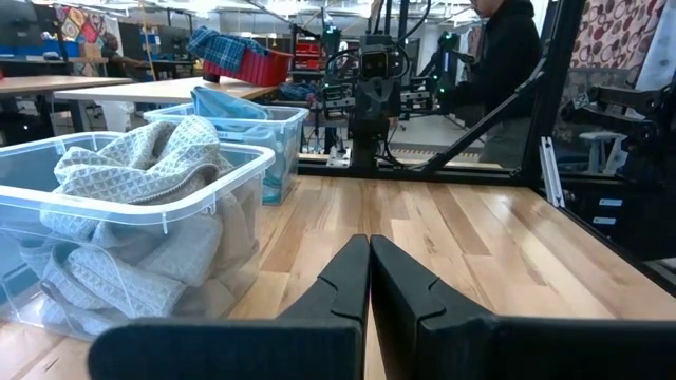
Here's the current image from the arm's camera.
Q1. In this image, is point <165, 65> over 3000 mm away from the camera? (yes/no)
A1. Yes

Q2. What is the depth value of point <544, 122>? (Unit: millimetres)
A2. Approximately 698 mm

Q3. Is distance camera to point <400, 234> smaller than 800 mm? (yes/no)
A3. Yes

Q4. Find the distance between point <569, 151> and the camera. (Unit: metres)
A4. Approximately 2.577 m

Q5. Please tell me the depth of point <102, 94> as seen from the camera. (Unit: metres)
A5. Approximately 1.451 m

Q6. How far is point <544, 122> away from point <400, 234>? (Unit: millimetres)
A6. Approximately 428 mm

